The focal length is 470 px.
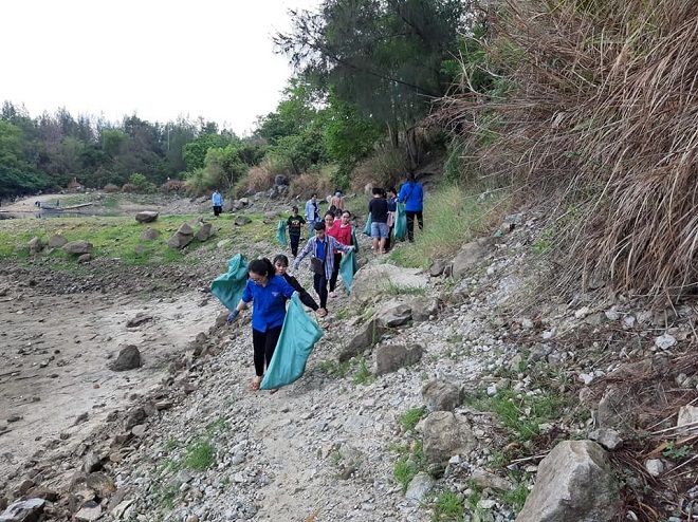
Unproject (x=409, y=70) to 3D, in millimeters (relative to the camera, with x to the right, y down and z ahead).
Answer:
(1858, -5833, 14359)

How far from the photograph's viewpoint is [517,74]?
4363 millimetres

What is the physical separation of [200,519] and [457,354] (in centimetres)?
242

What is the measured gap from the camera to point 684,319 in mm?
2916

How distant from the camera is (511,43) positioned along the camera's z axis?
4.56 metres

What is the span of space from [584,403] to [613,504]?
0.75 metres

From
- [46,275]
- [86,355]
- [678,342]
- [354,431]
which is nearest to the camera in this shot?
[678,342]

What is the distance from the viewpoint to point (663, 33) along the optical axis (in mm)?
3195

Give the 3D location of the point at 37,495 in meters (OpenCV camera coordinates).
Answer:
(-2.95, 2.22, 4.45)

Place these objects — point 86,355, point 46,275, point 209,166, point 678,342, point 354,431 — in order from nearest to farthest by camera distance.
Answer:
point 678,342, point 354,431, point 86,355, point 46,275, point 209,166

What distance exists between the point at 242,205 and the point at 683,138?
86.8ft

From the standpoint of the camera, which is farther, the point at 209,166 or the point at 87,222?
the point at 209,166

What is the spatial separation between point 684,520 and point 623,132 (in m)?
2.45

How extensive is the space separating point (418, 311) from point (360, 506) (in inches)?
104

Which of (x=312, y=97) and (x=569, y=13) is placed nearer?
(x=569, y=13)

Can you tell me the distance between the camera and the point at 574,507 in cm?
212

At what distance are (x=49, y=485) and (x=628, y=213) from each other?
5849mm

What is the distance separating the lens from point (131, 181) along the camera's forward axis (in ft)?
172

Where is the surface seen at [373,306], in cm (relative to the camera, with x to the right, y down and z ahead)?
(34, 63, 645)

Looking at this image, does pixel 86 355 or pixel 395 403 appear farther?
pixel 86 355

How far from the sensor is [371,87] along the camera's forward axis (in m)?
15.1

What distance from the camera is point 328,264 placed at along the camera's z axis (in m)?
7.47

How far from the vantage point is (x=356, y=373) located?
4.71m
